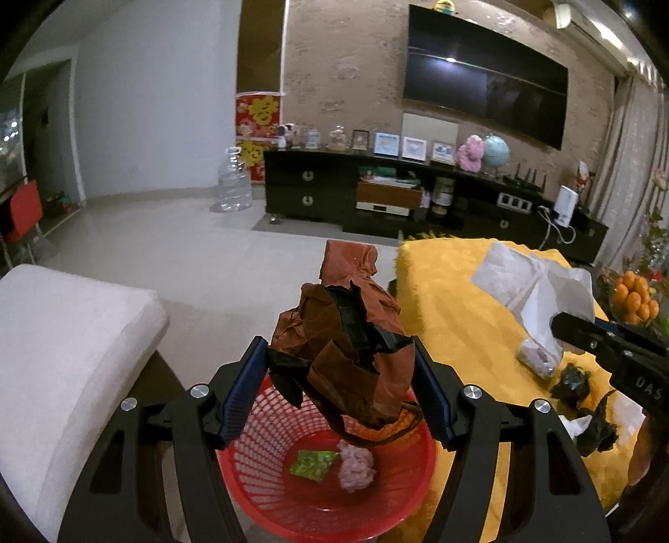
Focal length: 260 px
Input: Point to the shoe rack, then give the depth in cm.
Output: Can't see any shoe rack
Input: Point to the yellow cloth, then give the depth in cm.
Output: (452, 293), 41.6 centimeters
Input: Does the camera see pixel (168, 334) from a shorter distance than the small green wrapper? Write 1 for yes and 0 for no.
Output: 0
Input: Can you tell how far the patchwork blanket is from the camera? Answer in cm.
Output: Not in this picture
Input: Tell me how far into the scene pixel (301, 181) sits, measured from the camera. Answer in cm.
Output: 128.0 centimeters
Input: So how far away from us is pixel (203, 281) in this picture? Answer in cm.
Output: 101.3 centimeters
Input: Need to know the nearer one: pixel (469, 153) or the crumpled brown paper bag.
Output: The crumpled brown paper bag
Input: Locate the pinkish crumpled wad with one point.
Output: (356, 467)
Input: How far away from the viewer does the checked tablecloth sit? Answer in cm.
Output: Not found
